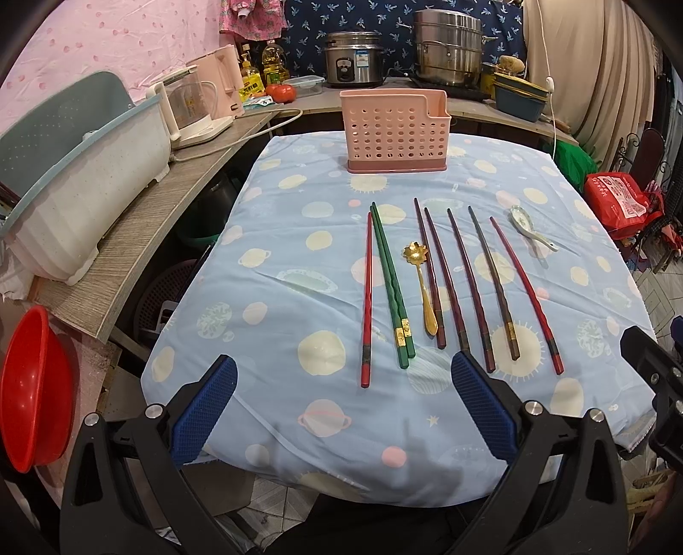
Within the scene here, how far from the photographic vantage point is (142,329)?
475 millimetres

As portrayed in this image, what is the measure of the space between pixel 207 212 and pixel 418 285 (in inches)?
23.54

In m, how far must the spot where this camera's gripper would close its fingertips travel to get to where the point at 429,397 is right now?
0.125

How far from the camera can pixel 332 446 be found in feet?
0.600

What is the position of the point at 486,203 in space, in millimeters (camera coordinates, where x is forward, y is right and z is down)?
(360, 229, -118)

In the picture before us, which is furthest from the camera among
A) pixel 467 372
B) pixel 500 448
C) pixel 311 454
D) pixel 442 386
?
pixel 442 386

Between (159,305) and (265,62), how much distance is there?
101.6 cm

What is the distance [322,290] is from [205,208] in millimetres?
522

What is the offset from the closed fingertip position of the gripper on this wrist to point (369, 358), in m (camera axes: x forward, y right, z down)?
(0.097, 0.025, 0.039)

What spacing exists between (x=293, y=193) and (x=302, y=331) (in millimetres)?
260

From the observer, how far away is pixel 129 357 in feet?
0.992

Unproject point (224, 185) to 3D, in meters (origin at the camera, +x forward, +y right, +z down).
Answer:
(0.645, -0.324, -0.252)

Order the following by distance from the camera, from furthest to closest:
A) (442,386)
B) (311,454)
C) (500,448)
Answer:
(442,386) → (311,454) → (500,448)

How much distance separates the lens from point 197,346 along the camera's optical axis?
25.7 cm

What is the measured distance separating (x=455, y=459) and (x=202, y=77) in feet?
3.006

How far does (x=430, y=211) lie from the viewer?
1.171 feet

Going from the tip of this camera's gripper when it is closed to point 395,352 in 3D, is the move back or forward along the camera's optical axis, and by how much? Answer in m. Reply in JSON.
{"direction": "forward", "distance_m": 0.103}

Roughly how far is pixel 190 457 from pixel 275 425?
0.509 ft

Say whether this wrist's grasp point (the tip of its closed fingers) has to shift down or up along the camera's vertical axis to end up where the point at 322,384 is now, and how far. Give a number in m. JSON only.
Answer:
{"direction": "down", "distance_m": 0.061}

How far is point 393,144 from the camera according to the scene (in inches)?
15.74

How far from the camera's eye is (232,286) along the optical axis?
30.5cm

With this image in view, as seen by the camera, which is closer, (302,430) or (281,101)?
(302,430)

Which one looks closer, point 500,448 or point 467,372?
point 500,448

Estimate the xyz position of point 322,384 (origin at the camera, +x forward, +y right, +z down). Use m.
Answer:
(0.221, -0.018, 0.095)

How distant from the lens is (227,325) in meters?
0.270

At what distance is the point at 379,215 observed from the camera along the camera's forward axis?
0.362m
